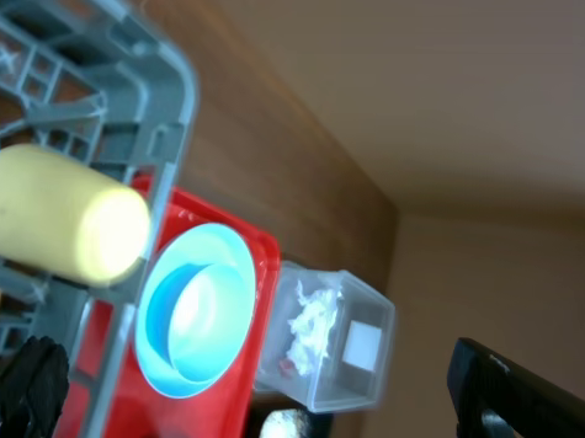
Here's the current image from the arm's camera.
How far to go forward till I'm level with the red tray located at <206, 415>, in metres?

It's 0.249 metres.

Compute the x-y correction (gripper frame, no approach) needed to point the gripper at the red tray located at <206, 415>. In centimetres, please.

You'd move 6.2 centimetres left and 34.8 centimetres down.

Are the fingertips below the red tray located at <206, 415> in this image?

No.

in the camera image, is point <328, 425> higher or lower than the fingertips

In the camera image, point <328, 425> appears lower than the fingertips.

